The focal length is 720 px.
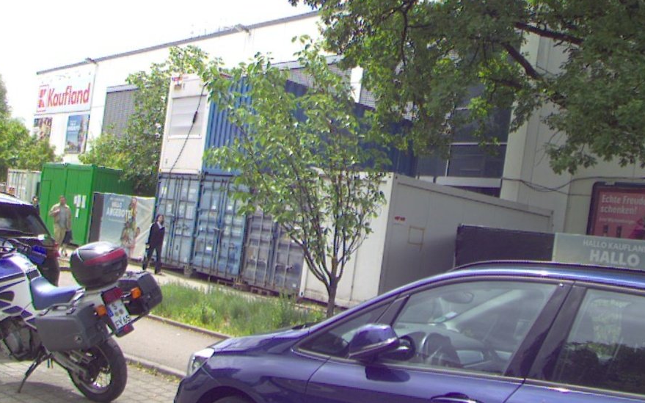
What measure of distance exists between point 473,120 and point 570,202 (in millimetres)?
4944

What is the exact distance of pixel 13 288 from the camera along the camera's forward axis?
6002mm

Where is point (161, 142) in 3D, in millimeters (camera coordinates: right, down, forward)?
(-5097, -1782, 23145)

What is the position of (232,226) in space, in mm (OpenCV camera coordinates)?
(-2346, 632, 18824)

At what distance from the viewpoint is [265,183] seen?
963cm

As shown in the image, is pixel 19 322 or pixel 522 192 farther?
pixel 522 192

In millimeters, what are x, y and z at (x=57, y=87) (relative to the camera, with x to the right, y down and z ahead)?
(-19616, -8043, 54096)

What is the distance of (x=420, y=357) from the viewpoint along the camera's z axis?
143 inches

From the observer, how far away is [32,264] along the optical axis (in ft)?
20.7

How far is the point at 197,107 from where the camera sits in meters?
20.9

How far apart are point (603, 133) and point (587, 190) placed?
1614 cm

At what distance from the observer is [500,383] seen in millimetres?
4640

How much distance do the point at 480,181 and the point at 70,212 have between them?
43.3 ft

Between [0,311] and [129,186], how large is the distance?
20.9 m

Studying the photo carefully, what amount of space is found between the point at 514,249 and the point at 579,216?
557 inches

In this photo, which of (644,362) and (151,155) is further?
(151,155)

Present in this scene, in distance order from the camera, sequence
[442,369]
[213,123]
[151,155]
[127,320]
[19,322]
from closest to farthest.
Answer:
1. [442,369]
2. [127,320]
3. [19,322]
4. [213,123]
5. [151,155]

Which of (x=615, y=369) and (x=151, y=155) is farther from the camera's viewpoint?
(x=151, y=155)

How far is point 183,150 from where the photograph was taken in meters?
21.1

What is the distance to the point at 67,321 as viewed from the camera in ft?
17.5

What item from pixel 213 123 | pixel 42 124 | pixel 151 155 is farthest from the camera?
pixel 42 124

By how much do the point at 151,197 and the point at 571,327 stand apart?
25.1 meters

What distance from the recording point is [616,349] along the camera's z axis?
390 centimetres
